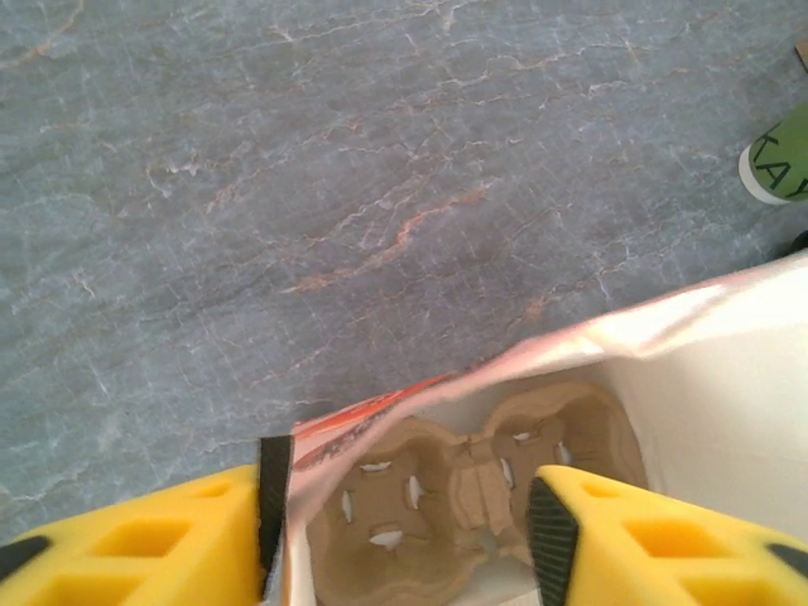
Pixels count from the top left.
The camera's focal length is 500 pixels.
- To give the green cup seen at [773, 167] more sideways clearance from the brown cup carrier seen at [399, 529], which way should the green cup seen at [773, 167] be slid in the image, left or right?
- Right
- To grab the green cup seen at [773, 167] from the side while staying clear of the brown cup carrier seen at [399, 529], approach from its left or right side, camera's view?
- Right
